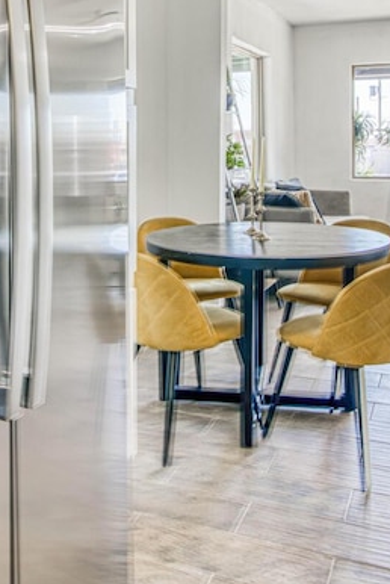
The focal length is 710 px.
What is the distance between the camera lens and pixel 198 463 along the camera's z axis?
2.96m

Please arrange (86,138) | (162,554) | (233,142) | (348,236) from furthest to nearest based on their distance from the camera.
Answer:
(233,142) > (348,236) > (162,554) > (86,138)

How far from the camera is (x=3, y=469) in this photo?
1.40 m

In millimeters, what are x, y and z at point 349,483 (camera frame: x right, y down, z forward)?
(553, 654, 2837)

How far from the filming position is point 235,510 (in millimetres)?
2611

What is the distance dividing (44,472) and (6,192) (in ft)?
1.95

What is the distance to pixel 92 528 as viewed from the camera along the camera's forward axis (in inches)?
69.9

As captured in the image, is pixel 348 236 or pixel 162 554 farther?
pixel 348 236

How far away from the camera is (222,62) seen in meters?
4.45

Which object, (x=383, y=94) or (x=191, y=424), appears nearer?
(x=191, y=424)

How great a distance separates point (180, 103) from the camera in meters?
4.56

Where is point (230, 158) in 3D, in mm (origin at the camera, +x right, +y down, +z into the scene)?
(293, -1118, 5837)

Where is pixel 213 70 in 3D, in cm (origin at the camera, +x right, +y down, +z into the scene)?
(13, -143, 445)

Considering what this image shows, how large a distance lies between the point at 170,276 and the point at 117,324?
91 cm

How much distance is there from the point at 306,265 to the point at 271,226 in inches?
36.4

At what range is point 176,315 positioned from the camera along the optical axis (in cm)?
272

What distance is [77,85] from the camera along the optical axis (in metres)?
1.51

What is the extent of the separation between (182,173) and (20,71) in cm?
350

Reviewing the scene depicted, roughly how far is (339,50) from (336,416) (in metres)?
5.59

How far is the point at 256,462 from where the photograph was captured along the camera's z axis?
298cm

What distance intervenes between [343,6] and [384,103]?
4.72ft

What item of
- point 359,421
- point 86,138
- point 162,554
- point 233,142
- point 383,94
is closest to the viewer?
point 86,138

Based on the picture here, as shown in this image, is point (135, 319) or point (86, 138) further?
point (135, 319)
